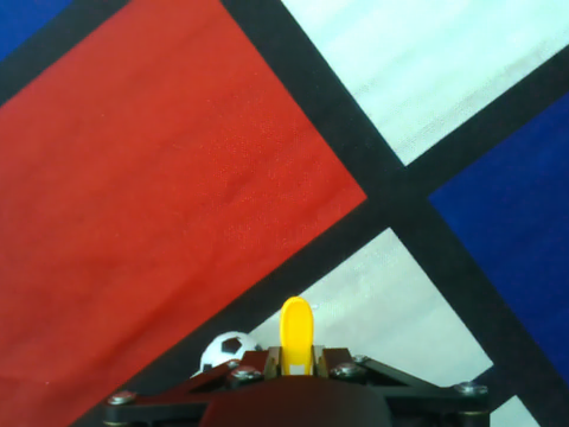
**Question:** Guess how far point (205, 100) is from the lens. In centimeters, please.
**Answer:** 30.5 cm

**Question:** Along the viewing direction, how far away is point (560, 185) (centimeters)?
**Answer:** 29.2 cm

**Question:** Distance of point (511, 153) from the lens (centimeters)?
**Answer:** 29.3 cm

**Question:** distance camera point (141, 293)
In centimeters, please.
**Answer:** 31.4 cm

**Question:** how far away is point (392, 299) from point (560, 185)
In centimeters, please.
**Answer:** 11.2 cm

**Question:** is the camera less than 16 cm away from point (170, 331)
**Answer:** no

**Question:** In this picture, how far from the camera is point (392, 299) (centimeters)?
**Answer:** 30.3 cm

